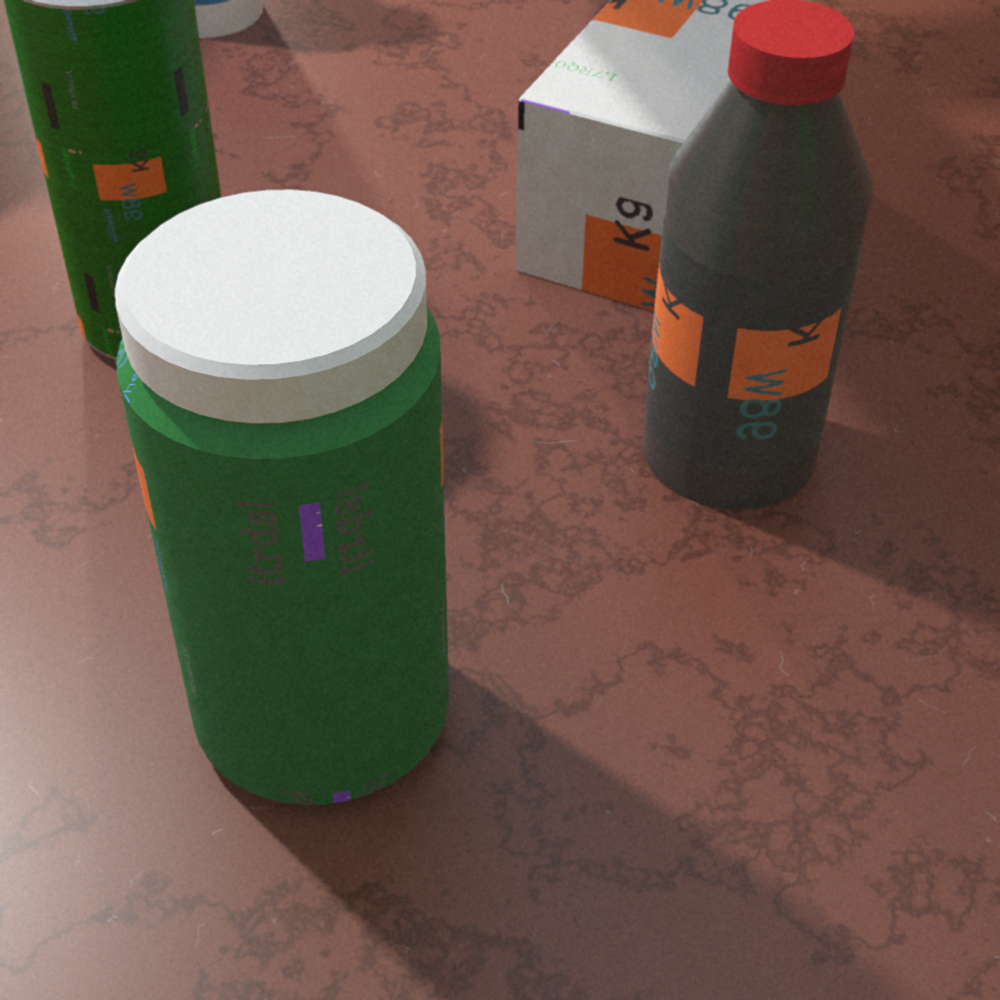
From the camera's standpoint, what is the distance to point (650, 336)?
528 mm

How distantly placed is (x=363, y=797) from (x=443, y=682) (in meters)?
0.036

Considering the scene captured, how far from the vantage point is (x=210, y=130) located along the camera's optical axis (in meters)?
0.478

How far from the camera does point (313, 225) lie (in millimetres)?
323

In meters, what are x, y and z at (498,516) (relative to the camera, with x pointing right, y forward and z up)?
(0.000, 0.466, -0.005)

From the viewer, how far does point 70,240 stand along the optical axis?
0.483 m

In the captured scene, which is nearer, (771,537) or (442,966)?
(442,966)

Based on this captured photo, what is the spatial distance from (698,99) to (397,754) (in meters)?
0.245

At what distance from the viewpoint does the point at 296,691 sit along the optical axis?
353mm

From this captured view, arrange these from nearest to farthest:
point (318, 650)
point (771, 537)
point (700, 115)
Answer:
point (318, 650)
point (771, 537)
point (700, 115)

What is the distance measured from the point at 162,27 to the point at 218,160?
16.8cm

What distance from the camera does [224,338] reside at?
29.7cm

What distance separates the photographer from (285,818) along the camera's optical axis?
0.390 meters

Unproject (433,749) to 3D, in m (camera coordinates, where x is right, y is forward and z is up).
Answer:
(-0.017, 0.405, -0.065)

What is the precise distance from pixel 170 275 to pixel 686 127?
0.233m

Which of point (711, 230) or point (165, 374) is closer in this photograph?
point (165, 374)

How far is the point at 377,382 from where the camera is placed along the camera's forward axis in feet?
0.997
